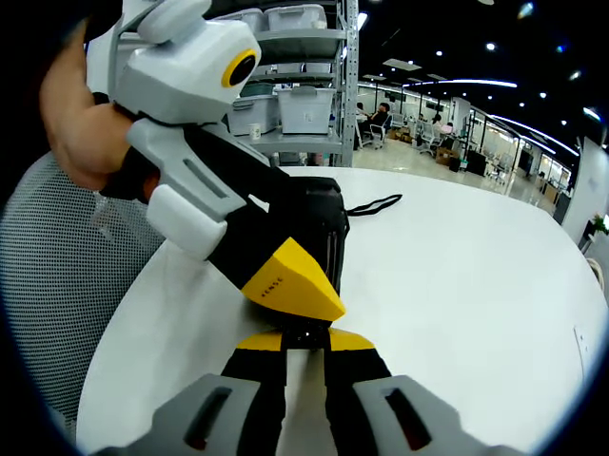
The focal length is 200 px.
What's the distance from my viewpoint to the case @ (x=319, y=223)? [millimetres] About 97 mm
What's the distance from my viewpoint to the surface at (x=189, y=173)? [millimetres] About 70 mm
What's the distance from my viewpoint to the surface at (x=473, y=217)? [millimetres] About 258 mm
